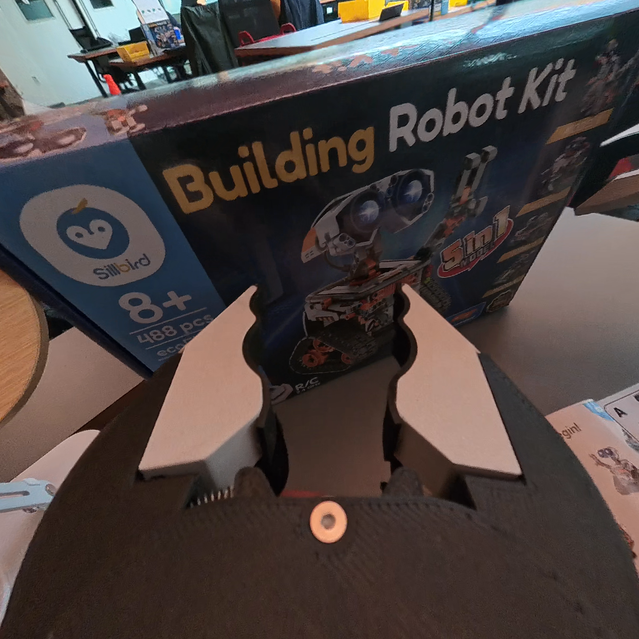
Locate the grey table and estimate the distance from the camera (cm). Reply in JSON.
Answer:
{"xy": [589, 307], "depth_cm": 28.7}

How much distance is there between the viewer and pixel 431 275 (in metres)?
0.210

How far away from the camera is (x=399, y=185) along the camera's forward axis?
145 mm

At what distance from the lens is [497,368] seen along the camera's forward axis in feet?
0.273

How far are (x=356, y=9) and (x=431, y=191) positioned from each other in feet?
9.670

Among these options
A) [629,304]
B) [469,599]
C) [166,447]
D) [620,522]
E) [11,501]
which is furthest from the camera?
[629,304]

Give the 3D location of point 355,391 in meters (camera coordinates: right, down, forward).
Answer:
(0.035, 0.065, 0.269)

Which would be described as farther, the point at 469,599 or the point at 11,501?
the point at 11,501

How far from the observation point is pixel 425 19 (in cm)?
207.7

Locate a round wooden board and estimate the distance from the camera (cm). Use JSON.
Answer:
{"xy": [0, 345], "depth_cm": 12.1}

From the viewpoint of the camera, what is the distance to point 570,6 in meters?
0.130

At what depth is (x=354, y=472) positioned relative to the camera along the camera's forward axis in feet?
0.739

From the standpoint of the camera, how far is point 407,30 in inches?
5.69

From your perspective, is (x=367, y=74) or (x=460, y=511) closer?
(x=460, y=511)

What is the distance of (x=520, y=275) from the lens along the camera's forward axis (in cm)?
26.3

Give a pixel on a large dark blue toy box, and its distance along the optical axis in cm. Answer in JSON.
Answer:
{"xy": [359, 200], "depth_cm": 14.3}

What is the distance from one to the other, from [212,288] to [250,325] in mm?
59

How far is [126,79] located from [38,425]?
6.070 m

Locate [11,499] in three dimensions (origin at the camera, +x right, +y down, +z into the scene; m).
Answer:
(-0.192, 0.113, 0.197)
